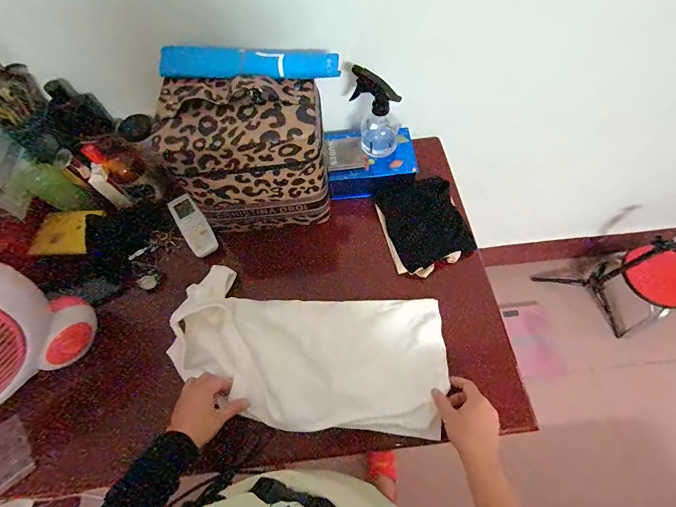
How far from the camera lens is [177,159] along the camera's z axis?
0.484 metres

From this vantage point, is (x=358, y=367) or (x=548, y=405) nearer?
(x=358, y=367)

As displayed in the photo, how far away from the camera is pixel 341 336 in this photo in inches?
22.25

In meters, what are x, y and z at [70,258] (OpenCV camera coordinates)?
(-0.500, 0.009, 0.631)

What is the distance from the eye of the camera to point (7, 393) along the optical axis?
525mm

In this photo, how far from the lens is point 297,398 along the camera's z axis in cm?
52.5

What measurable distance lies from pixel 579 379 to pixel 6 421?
178.9 cm

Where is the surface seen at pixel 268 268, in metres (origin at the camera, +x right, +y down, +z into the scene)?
(-0.143, 0.030, 0.695)

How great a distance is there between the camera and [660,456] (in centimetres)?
122.0

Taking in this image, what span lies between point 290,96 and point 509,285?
135.2 cm

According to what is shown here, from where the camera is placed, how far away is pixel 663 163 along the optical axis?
1.538 m

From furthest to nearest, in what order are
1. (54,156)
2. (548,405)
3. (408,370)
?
(548,405), (54,156), (408,370)

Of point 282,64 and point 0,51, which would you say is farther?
point 0,51

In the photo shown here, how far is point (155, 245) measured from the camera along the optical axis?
0.679 m

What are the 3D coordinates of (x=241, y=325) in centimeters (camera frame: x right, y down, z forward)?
(-16.3, 12.2, 57.1)

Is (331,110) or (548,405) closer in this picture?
(331,110)

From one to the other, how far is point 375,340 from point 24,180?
0.662 m

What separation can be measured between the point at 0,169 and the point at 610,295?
1.799 metres

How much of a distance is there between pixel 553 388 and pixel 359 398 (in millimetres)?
1303

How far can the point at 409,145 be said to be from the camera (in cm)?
67.5

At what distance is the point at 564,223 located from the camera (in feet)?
5.865

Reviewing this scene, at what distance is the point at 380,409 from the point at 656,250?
114.4cm

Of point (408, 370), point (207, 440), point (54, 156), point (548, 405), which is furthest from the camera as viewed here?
point (548, 405)
